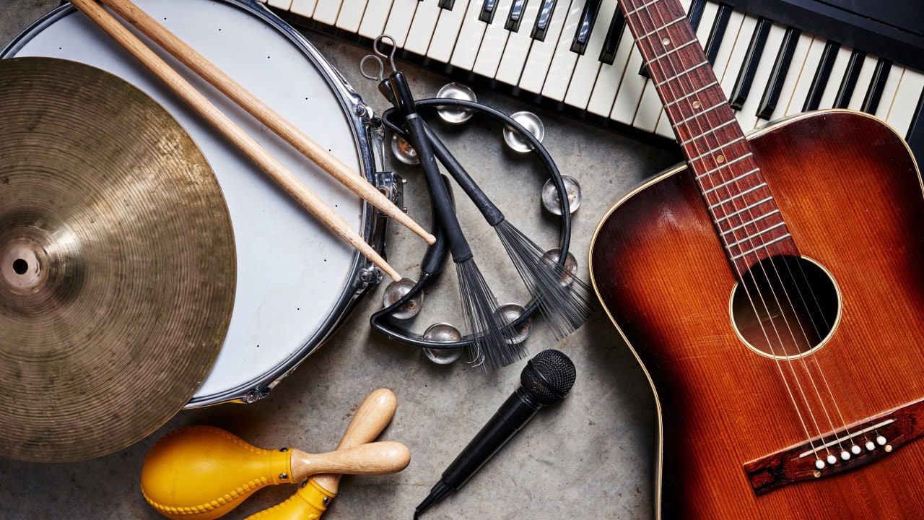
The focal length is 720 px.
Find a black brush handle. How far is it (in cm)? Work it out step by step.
Pixel: (429, 168)
Endpoints: (395, 72), (463, 261)
Apparent size = √((463 − 395)² + (261 − 72)²) = 201 px
Physical size ≈ 17.9 cm
Distance = focal length × physical size ÷ apparent size = 720 × 17.9 ÷ 201 = 64.1 cm
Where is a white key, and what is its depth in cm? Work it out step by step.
Pixel: (761, 78)
Endpoints: (744, 130), (779, 25)
Apparent size = √((779 − 744)² + (130 − 25)²) = 111 px
Physical size ≈ 10.1 cm
Distance = focal length × physical size ÷ apparent size = 720 × 10.1 ÷ 111 = 65.5 cm
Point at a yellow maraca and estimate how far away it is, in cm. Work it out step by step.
Pixel: (243, 470)
Endpoints: (141, 479), (409, 453)
Apparent size = √((409 − 141)² + (479 − 453)²) = 269 px
Physical size ≈ 25.0 cm
Distance = focal length × physical size ÷ apparent size = 720 × 25.0 ÷ 269 = 66.9 cm
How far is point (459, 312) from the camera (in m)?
0.739
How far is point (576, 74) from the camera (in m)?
0.666
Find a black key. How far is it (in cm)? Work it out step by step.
Pixel: (751, 64)
Endpoints: (735, 109), (766, 19)
Apparent size = √((766 − 735)² + (109 − 19)²) = 95 px
Physical size ≈ 8.7 cm
Distance = focal length × physical size ÷ apparent size = 720 × 8.7 ÷ 95 = 65.9 cm
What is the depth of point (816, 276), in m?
0.623
